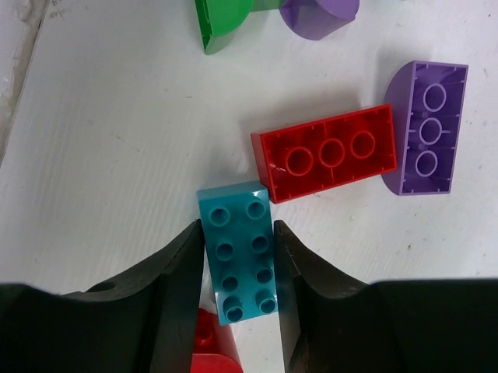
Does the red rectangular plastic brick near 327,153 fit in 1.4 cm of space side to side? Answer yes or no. No
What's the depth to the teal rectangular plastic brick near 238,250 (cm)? Roughly 14.0 cm
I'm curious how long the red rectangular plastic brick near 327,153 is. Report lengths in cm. Roughly 6.6 cm
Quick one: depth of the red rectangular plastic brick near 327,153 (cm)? Roughly 14.3 cm
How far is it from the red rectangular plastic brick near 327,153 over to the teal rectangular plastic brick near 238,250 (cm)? Roughly 6.1 cm
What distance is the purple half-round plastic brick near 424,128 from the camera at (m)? Roughly 0.156 m
